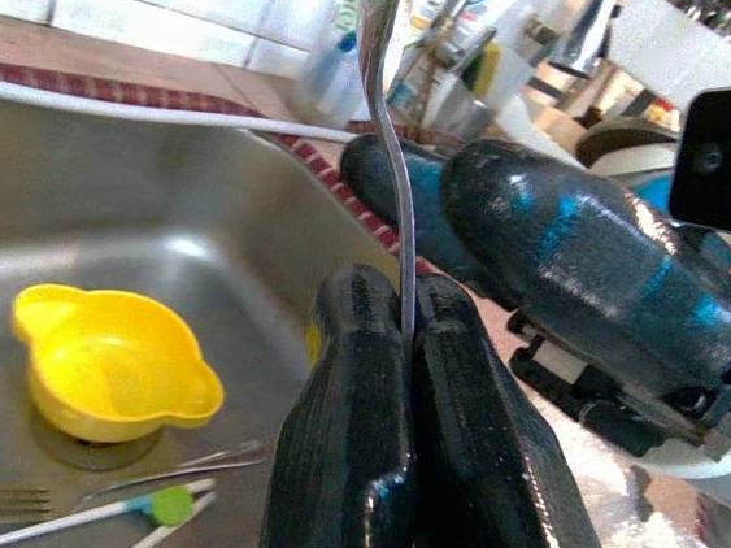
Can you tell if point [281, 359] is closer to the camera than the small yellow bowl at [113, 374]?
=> no
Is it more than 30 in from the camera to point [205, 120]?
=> no
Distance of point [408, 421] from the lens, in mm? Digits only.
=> 65
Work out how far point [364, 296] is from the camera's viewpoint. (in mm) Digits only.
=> 92
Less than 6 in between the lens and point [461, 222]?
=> yes
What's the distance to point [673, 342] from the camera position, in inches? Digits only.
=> 4.0
